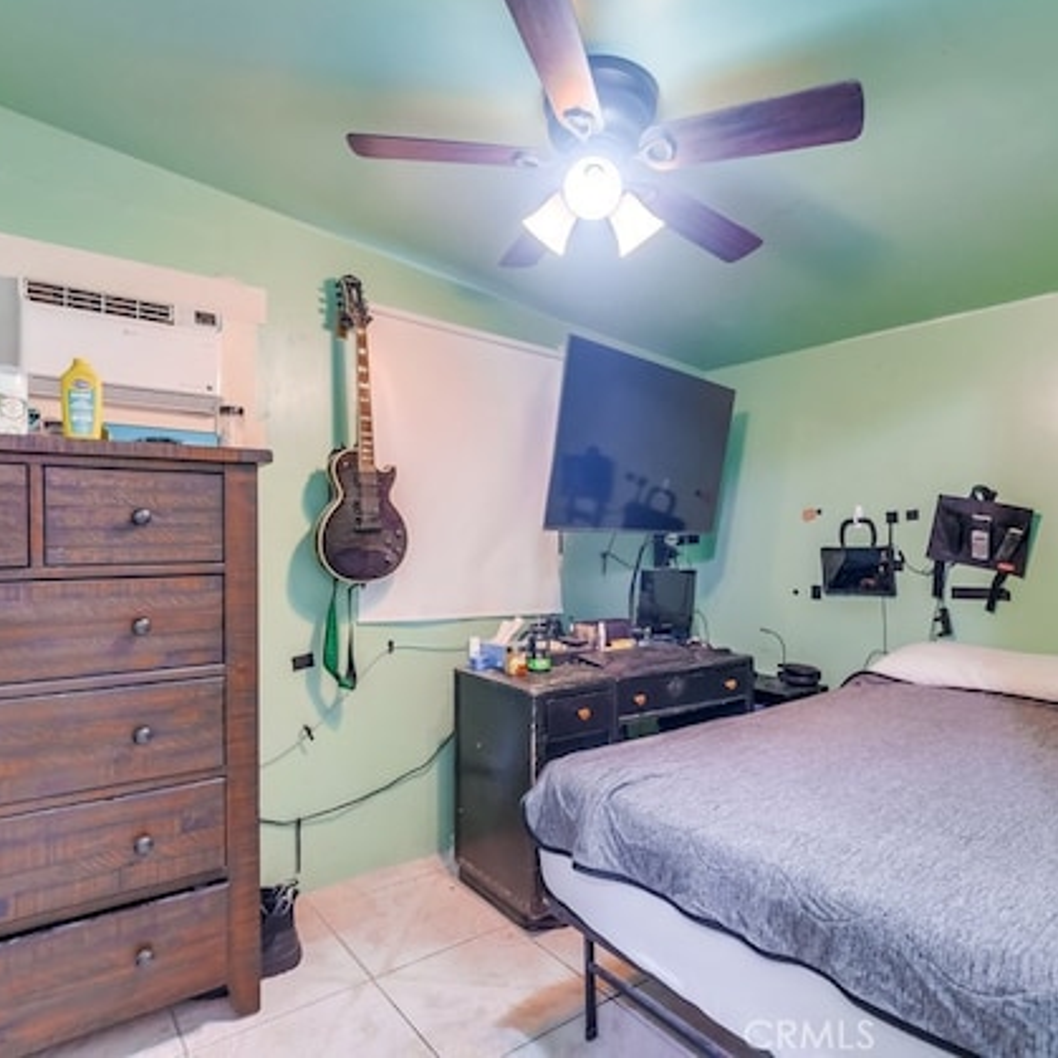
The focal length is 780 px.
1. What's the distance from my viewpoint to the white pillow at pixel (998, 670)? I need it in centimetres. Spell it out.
Two hundred twenty-two centimetres.
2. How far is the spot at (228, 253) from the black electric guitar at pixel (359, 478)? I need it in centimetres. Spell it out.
Seventy-one centimetres.
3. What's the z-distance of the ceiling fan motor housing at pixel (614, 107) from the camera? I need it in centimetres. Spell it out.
One hundred fifty-nine centimetres.
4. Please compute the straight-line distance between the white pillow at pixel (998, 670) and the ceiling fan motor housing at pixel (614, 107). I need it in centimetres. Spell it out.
One hundred eighty-two centimetres.
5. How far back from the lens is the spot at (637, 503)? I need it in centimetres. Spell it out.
Two hundred sixty-eight centimetres.
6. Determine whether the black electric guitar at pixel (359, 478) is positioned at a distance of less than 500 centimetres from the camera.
Yes.
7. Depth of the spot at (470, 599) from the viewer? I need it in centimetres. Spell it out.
Two hundred sixty centimetres.
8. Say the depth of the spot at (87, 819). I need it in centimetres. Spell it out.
One hundred fifty-six centimetres.
